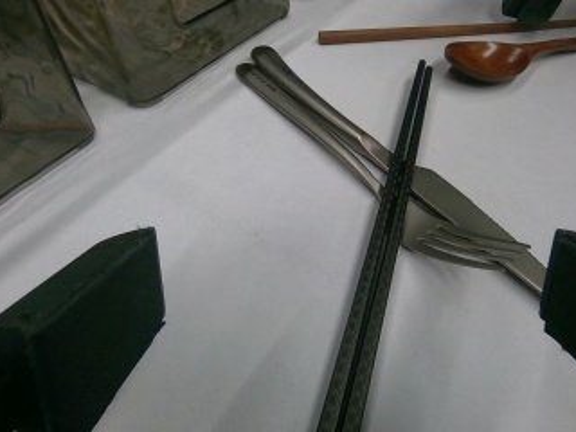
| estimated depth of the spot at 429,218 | 16.7cm. |
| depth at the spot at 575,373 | 12.9cm. |
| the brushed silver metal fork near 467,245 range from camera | 15.7cm. |
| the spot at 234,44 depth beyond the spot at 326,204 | 7.7cm. |
